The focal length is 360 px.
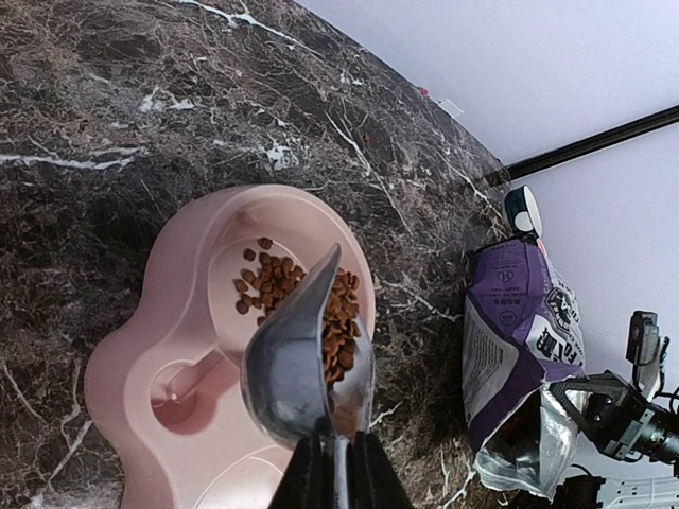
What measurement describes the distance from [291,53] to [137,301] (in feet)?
0.963

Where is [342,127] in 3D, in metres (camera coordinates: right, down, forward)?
(0.012, -0.136, 0.370)

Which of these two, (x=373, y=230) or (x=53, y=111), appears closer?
(x=53, y=111)

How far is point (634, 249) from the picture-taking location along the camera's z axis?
0.637m

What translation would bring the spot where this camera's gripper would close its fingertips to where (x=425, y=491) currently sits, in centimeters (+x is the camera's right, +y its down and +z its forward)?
(10.0, 20.0, 23.5)

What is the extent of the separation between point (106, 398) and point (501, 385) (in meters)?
0.320

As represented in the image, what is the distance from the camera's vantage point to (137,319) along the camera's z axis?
17.9 centimetres

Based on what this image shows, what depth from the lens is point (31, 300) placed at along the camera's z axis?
14.7 cm

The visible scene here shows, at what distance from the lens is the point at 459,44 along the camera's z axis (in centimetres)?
48.7

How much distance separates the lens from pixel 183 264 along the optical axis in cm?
17.7

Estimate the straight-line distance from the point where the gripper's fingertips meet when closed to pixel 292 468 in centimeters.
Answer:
2.5

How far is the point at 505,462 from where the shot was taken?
0.333m

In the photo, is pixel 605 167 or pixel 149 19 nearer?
pixel 149 19

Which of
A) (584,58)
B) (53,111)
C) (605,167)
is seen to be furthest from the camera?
(605,167)

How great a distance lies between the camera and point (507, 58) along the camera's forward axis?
1.671ft

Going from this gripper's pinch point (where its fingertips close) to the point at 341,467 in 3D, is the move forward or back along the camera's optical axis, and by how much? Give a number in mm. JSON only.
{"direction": "back", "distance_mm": 20}

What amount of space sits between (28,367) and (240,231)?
158 millimetres

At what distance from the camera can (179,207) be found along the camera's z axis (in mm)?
226

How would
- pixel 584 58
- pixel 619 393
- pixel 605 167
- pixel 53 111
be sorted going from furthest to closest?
1. pixel 605 167
2. pixel 584 58
3. pixel 619 393
4. pixel 53 111

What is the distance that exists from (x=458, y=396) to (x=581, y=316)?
530 millimetres

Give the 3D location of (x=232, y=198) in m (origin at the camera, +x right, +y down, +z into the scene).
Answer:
(-0.054, -0.032, 0.197)

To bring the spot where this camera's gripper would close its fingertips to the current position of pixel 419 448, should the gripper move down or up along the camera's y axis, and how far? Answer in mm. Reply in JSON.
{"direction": "down", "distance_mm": 146}

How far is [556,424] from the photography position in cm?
31.4

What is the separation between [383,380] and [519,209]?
49.4 cm

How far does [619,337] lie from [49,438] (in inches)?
37.50

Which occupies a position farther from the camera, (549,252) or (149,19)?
(549,252)

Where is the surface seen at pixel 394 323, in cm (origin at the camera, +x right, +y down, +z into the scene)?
(6.3, 6.7, 35.2)
